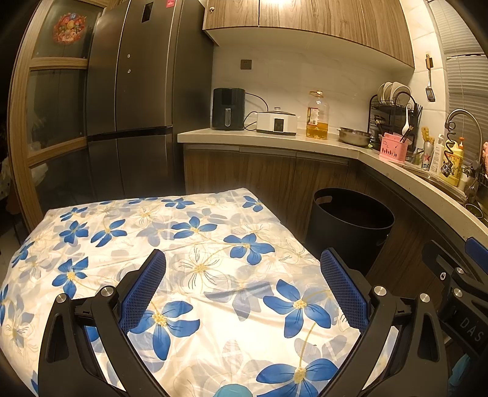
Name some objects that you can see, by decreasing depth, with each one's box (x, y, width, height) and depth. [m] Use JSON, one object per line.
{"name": "black air fryer", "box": [212, 88, 33, 42], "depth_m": 1.120}
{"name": "cooking oil bottle", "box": [306, 91, 23, 49], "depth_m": 1.083}
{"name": "metal bowl", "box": [338, 127, 33, 20], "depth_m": 1.081}
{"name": "white rice cooker", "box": [256, 107, 41, 29], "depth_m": 1.066}
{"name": "black dish rack", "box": [367, 92, 53, 61], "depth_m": 1.058}
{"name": "white plate", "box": [381, 82, 12, 19], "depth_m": 0.865}
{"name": "stainless steel refrigerator", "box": [86, 0, 128, 201], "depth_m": 0.728}
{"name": "pink plastic basket", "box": [379, 133, 32, 30], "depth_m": 0.718}
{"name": "black trash bin", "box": [305, 188, 89, 87], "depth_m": 0.306}

